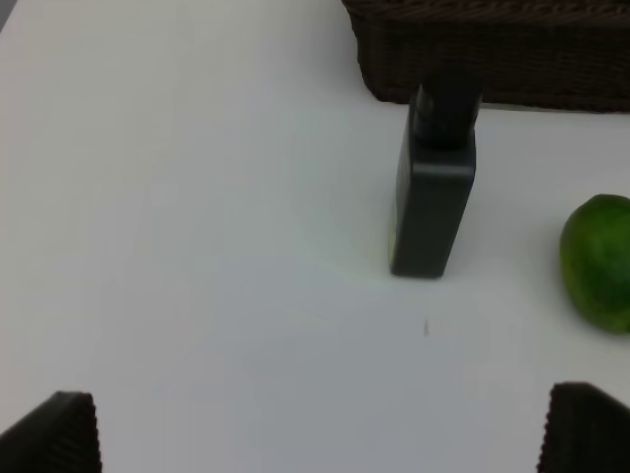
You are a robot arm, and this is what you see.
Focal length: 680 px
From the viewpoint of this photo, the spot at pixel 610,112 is 20.7 in away.
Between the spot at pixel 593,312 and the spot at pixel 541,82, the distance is 7.2 in.
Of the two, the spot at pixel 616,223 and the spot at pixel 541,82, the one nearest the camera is the spot at pixel 616,223.
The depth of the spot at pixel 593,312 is 15.7 in.
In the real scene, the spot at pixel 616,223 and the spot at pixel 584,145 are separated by 5.2 in, point to point.
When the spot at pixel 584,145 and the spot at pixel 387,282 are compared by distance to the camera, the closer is the spot at pixel 387,282.
